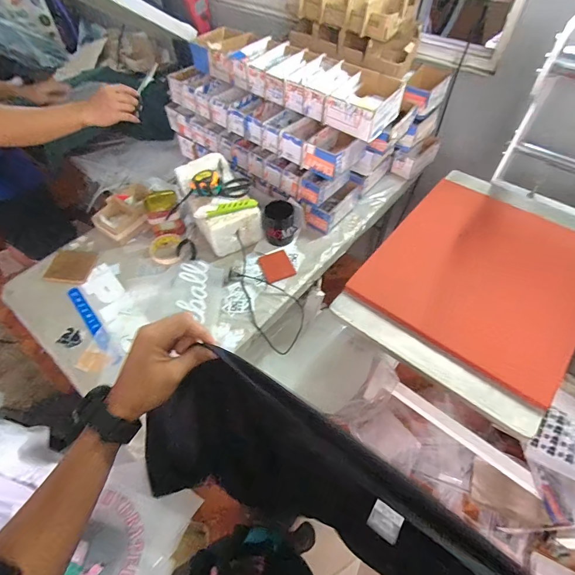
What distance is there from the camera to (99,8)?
1699 mm

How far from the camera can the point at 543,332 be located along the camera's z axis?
629mm

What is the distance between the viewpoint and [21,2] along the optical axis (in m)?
1.704

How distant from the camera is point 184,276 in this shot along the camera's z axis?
886 millimetres

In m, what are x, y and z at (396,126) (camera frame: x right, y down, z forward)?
(0.287, -0.422, 0.904)

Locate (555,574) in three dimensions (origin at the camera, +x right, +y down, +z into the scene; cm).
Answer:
(82.4, 88.4, 105.9)

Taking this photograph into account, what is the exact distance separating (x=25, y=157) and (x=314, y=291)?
1.066 metres

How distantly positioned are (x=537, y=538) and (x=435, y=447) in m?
0.383

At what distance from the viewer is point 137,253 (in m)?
0.982

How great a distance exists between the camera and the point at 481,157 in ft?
3.506

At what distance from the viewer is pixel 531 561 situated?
1.109 metres

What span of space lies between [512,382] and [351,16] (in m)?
0.984

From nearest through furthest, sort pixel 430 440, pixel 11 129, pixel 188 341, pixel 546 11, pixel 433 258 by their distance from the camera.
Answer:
pixel 188 341, pixel 433 258, pixel 546 11, pixel 11 129, pixel 430 440

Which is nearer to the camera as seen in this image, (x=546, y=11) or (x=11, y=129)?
(x=546, y=11)

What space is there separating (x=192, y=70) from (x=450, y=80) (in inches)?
31.23

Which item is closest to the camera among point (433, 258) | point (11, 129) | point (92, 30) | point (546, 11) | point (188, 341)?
point (188, 341)

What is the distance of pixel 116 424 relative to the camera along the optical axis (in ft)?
1.149

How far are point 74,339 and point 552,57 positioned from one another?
1.135m

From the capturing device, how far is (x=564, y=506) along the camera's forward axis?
96.9cm

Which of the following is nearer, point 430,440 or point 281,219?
point 281,219

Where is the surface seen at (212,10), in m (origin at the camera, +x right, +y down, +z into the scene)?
(-0.317, -1.166, 1.451)

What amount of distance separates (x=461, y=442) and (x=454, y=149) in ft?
3.443
